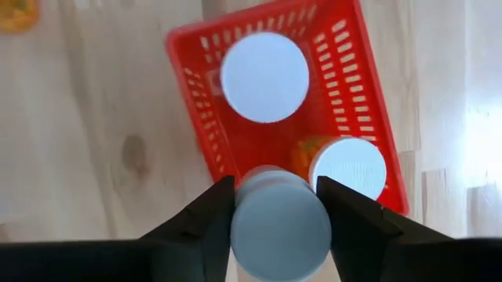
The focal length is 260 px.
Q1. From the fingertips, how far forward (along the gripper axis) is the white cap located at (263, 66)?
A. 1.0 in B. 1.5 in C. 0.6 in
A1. B.

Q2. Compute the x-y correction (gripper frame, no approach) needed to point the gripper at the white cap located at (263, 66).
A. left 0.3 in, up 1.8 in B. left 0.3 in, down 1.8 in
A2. A.

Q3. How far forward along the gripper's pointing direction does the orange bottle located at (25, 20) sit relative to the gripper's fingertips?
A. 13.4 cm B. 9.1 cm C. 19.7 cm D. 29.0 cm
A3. B.

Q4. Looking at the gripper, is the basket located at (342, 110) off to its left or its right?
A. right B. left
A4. A.

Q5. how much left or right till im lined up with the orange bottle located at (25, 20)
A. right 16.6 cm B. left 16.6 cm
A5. B.

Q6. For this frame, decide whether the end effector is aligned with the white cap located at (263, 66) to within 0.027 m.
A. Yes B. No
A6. B.

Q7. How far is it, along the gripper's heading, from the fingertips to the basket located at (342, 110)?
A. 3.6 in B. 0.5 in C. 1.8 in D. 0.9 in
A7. A.

